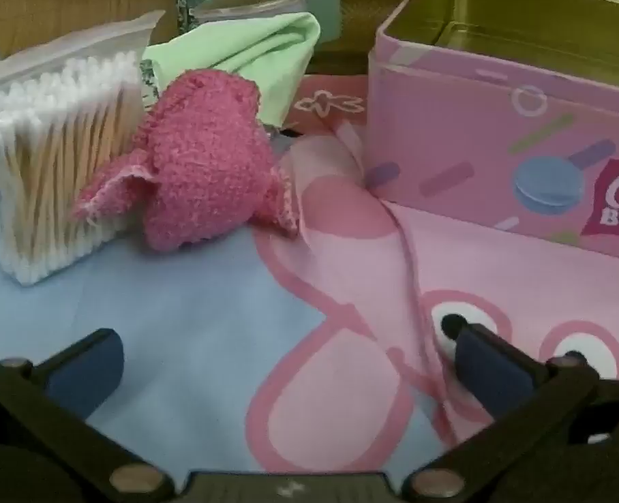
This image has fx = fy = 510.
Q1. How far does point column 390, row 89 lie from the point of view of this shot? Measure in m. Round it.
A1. 0.18 m

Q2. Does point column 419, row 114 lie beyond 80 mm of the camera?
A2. Yes

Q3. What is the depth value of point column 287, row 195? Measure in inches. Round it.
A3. 7 in

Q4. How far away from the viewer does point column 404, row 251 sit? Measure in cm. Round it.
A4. 19 cm

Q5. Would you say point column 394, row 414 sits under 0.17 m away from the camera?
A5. Yes

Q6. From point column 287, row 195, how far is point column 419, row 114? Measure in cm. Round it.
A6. 6 cm

